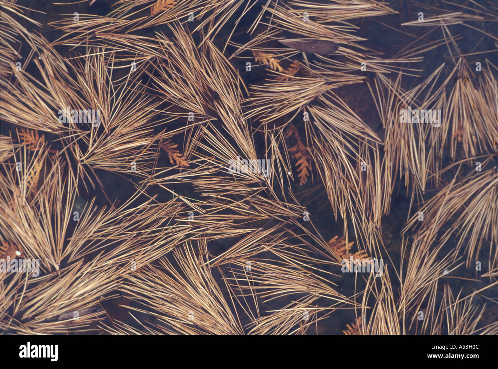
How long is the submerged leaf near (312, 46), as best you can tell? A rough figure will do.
approximately 0.05 m

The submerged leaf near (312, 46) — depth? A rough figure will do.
approximately 0.25 m

